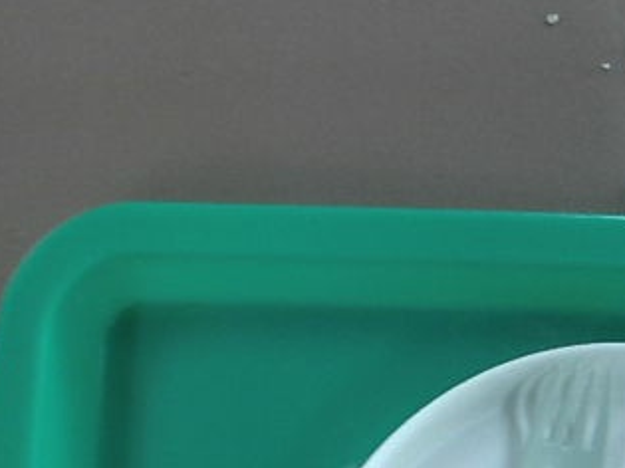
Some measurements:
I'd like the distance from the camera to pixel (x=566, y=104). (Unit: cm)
29.6
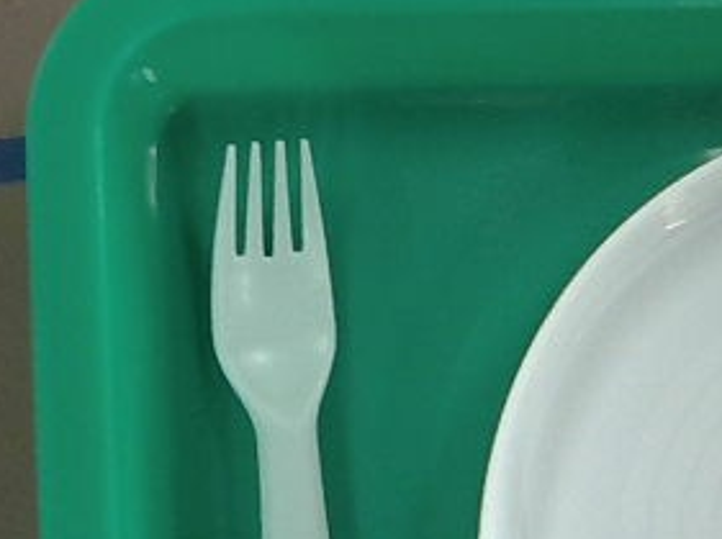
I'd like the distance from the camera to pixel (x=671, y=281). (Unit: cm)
25.5
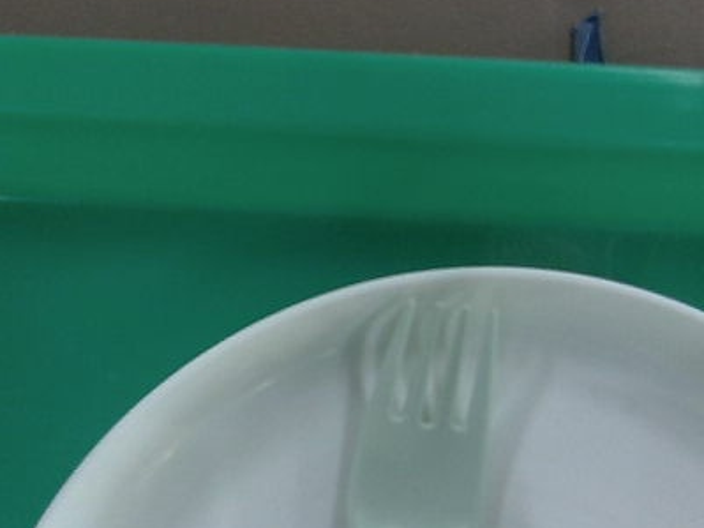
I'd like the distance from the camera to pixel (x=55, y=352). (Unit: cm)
16.3
